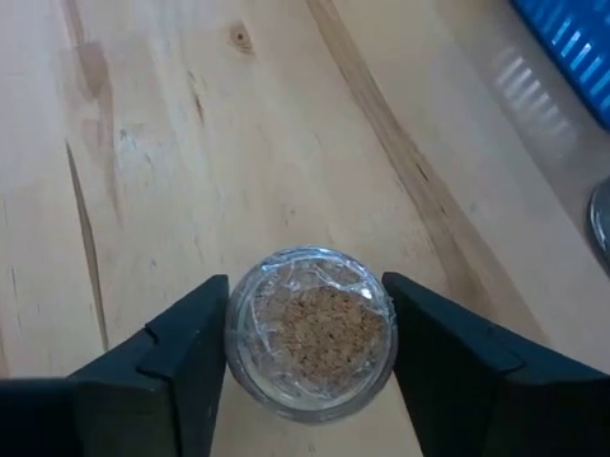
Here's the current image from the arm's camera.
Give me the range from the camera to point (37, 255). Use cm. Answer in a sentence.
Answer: From the viewpoint of this photo, point (37, 255) is 14 cm away.
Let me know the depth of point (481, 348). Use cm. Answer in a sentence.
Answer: The camera sees point (481, 348) at a depth of 7 cm.
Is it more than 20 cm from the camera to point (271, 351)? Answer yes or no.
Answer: No.
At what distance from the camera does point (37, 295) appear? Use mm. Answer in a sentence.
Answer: From the lens, point (37, 295) is about 139 mm away.
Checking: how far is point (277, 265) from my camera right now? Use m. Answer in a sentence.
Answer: The range from the camera to point (277, 265) is 0.09 m.
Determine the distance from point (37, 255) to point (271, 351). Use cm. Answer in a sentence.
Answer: A string stretched from point (37, 255) to point (271, 351) would measure 11 cm.
